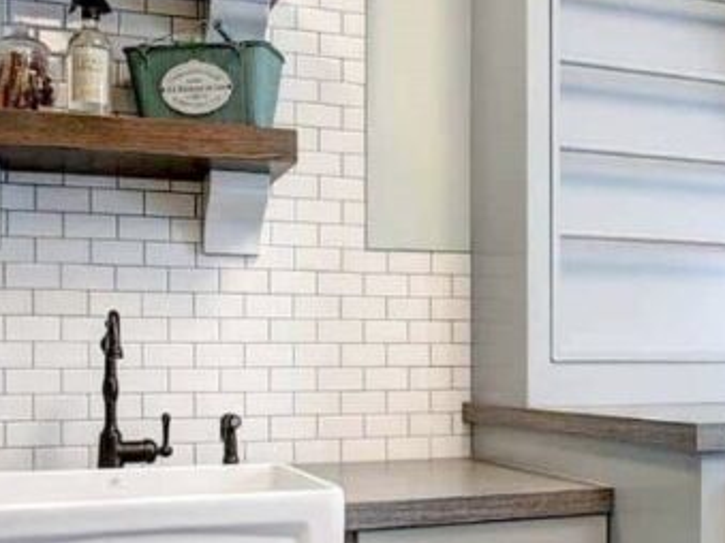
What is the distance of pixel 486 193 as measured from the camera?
8.12 feet

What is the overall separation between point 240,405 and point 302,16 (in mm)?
859

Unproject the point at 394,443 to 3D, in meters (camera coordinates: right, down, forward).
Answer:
(0.08, 0.39, 2.47)

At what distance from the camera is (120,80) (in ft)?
7.71

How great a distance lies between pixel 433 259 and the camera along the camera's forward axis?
99.8 inches

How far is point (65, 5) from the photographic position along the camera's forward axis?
234cm

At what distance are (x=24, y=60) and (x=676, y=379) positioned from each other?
4.87 feet

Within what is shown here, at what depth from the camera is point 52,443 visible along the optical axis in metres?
2.26

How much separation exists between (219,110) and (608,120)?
0.86 metres

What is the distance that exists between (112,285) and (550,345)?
0.92 metres

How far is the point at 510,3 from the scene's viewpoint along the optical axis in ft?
7.81

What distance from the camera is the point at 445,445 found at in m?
2.50

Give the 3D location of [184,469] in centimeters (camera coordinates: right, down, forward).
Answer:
(-33, 38, 210)

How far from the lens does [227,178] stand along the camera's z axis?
229 centimetres

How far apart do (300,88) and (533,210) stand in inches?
23.0

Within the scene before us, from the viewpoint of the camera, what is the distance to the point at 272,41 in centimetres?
246

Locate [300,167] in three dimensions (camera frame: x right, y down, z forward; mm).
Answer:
(-126, -222, 2451)

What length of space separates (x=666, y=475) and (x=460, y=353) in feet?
2.91
